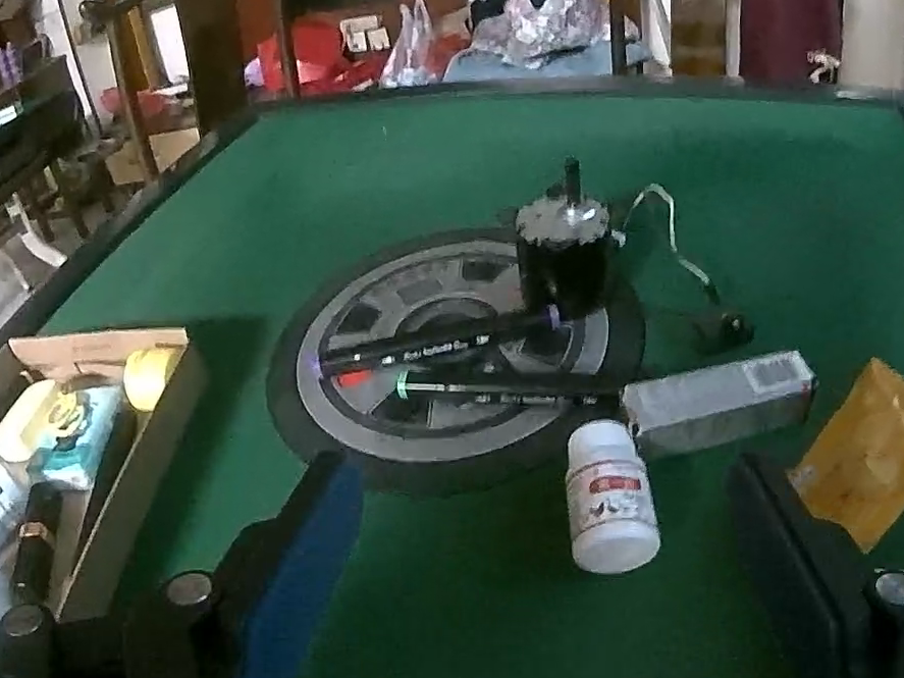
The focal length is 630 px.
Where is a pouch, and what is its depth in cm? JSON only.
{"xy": [874, 455], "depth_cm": 20.7}
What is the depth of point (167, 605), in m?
0.065
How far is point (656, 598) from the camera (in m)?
0.229
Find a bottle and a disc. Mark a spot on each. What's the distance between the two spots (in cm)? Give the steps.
Bottle: pixel (612, 498), depth ≈ 23.1 cm
Disc: pixel (376, 438), depth ≈ 30.8 cm
Difference across the image ≈ 11.1 cm
Depth difference = 30.8 − 23.1 = 7.7 cm
Total distance = √(difference across the image² + depth difference²) = √(11.1² + 7.7²) = 13.5 cm
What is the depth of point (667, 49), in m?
2.004
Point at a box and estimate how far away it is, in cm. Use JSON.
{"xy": [95, 450], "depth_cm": 28.9}
